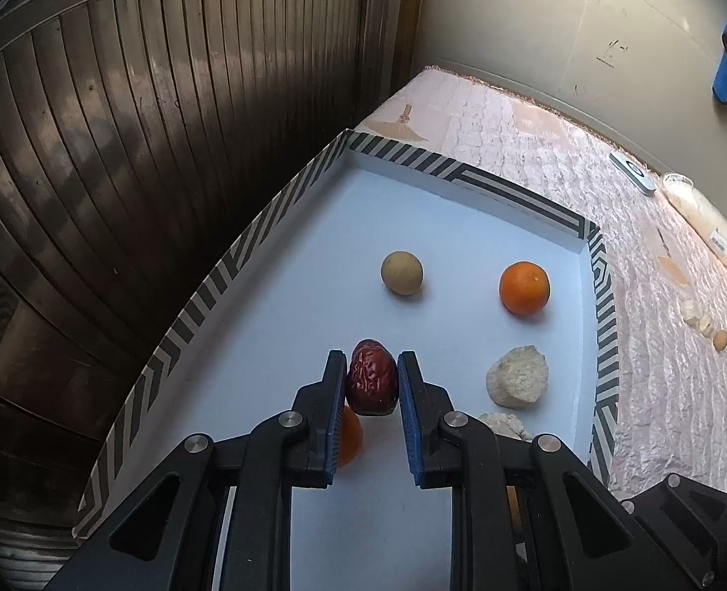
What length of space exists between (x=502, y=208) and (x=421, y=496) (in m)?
0.211

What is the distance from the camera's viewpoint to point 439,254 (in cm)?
20.5

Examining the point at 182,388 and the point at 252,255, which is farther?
the point at 252,255

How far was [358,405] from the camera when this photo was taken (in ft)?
0.361

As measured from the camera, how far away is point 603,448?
10.9 centimetres

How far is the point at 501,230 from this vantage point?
0.225m

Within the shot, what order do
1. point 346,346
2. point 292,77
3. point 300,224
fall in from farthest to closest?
point 292,77, point 300,224, point 346,346

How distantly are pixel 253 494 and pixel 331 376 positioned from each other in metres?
0.053

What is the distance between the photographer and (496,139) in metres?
0.321

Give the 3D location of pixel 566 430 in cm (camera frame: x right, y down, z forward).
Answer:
(12.0, 8.2, 14.3)

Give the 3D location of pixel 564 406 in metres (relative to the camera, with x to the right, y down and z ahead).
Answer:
(0.121, 0.068, 0.151)

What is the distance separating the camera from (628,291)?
0.207 metres

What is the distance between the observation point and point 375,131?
297mm

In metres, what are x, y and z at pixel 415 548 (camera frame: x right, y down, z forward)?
(0.024, 0.121, 0.110)

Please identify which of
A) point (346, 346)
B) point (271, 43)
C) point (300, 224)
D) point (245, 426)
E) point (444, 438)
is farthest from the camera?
point (271, 43)

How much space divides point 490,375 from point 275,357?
116 millimetres

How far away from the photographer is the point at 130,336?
229 mm

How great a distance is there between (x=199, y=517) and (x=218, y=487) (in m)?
0.017

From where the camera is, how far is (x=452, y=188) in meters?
0.229

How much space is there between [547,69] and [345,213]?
2.335 feet

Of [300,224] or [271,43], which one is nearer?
[300,224]

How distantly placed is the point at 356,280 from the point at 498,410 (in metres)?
0.113

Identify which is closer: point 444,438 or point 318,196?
point 444,438
